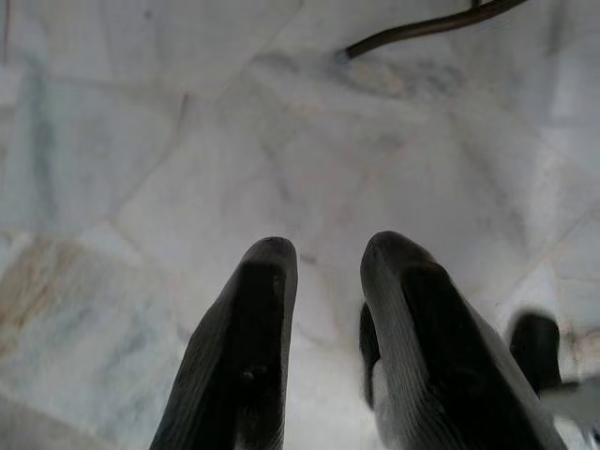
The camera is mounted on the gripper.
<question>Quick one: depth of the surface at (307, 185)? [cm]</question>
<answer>roughly 66 centimeters</answer>
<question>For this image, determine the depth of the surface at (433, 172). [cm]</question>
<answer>roughly 65 centimeters</answer>
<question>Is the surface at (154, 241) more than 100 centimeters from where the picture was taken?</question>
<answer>no</answer>
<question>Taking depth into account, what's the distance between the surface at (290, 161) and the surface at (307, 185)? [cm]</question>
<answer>roughly 5 centimeters</answer>
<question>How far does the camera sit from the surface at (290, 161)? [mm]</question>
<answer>roughly 664 millimeters</answer>
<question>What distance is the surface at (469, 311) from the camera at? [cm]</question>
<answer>roughly 7 centimeters</answer>
